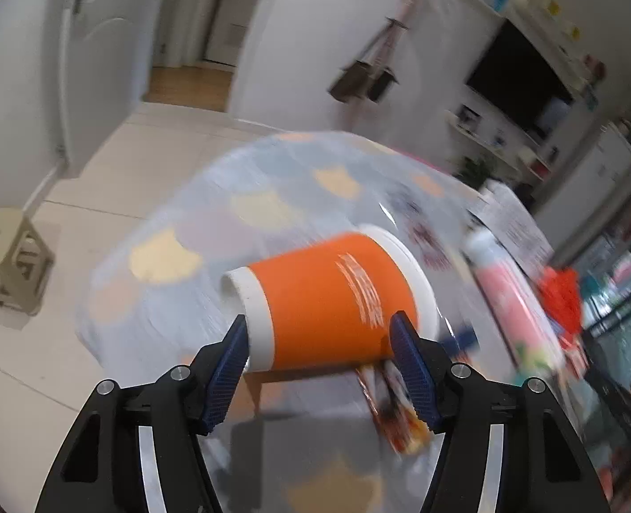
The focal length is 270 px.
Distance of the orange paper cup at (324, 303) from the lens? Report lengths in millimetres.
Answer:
about 125 millimetres
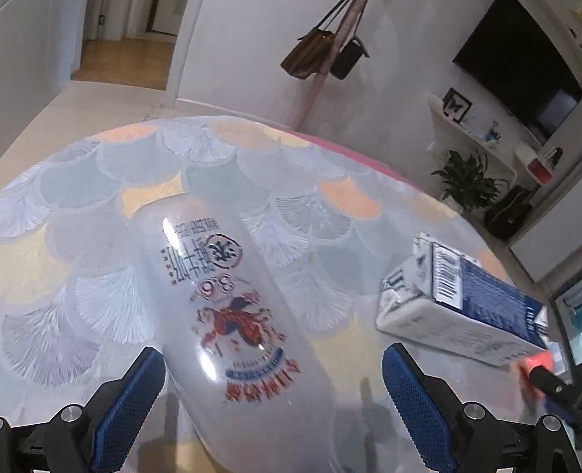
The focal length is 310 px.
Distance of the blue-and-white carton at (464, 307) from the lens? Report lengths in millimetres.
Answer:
about 143 millimetres
